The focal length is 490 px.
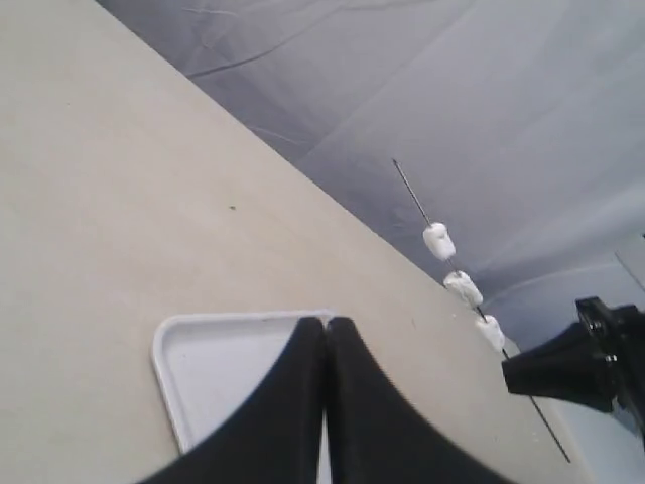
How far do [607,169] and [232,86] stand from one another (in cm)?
70.2

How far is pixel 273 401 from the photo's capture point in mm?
79

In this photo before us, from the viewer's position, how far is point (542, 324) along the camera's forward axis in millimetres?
1181

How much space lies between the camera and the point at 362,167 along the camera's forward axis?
0.927 m

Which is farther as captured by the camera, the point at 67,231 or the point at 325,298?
the point at 325,298

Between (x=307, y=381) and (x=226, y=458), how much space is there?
0.97 inches

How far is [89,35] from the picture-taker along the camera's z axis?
538mm

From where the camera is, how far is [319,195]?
0.785m

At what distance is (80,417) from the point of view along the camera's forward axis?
0.894ft

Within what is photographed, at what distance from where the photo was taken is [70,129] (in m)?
0.415

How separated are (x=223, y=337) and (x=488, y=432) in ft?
1.536

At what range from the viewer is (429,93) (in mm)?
852

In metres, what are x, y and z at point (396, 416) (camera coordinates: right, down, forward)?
(0.011, 0.030, 0.075)

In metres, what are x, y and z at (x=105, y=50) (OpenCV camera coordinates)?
(-0.235, -0.183, 0.546)

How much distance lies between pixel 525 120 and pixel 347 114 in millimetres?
316

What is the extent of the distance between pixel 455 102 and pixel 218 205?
0.517 m

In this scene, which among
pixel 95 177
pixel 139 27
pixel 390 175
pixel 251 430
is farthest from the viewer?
pixel 390 175

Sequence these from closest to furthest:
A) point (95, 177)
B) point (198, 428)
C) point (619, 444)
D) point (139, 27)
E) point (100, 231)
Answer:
point (198, 428)
point (100, 231)
point (95, 177)
point (139, 27)
point (619, 444)

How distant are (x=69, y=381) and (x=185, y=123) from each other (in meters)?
0.366

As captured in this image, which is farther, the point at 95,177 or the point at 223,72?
the point at 223,72

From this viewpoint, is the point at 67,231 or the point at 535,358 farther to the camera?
the point at 535,358

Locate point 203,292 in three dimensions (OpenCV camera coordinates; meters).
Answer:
(-0.098, 0.061, 0.415)

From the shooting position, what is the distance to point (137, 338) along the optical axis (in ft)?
1.097
